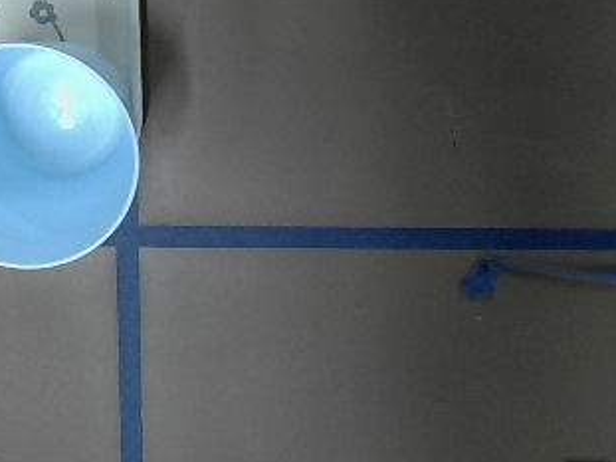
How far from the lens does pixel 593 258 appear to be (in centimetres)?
41.9

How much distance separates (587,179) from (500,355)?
8.8cm

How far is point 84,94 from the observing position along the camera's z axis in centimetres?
37.1

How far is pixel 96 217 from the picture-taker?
12.64 inches

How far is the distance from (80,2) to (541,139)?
0.20 meters

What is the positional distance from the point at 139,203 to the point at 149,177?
0.01 meters

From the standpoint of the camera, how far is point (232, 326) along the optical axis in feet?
1.36

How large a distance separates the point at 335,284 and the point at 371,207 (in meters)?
0.04

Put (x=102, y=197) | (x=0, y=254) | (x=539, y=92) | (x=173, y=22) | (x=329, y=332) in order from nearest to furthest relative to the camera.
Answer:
(x=0, y=254) → (x=102, y=197) → (x=173, y=22) → (x=539, y=92) → (x=329, y=332)

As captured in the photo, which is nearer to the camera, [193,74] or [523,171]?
[193,74]

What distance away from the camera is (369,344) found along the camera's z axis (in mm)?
423

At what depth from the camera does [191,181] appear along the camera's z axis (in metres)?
0.39

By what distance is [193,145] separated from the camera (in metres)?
0.39

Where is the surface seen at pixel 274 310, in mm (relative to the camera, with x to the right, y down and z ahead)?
(-15, 35, 413)

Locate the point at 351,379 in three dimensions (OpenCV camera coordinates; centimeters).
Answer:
(1.9, 6.7, 42.8)

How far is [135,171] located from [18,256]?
52 millimetres

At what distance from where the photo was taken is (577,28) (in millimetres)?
383

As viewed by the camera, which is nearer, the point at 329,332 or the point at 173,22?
the point at 173,22

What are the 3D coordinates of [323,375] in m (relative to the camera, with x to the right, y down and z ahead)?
(0.007, 0.065, 0.426)

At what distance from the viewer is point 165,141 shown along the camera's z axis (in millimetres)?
384

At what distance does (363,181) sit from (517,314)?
0.308 feet

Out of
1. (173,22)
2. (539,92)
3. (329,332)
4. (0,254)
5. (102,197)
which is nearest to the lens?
(0,254)

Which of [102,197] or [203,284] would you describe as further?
[203,284]
